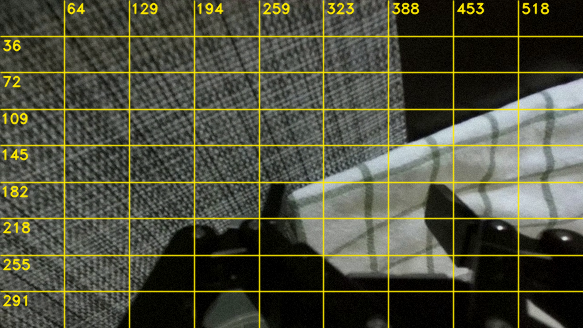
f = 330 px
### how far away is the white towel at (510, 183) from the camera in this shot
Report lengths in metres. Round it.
Around 0.21 m.

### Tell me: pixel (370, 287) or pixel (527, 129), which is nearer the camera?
Pixel (370, 287) is closest.

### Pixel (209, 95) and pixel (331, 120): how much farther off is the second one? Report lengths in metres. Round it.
About 0.03 m further away.

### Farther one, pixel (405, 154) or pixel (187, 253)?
It would be pixel (405, 154).

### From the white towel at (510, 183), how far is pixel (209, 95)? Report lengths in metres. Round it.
0.19 m

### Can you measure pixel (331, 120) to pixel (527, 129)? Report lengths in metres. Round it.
Straight line: 0.12 m.

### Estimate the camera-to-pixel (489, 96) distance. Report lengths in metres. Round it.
0.19 m from the camera.

